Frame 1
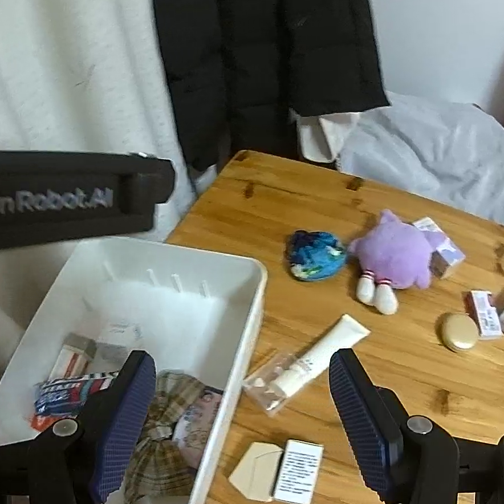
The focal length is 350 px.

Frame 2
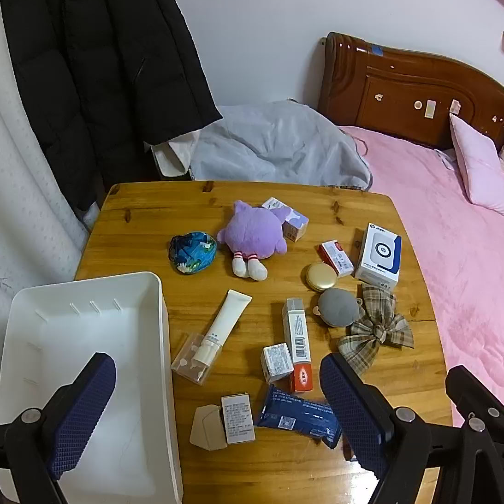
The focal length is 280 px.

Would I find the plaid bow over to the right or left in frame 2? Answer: right
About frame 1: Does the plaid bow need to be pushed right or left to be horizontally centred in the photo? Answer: right
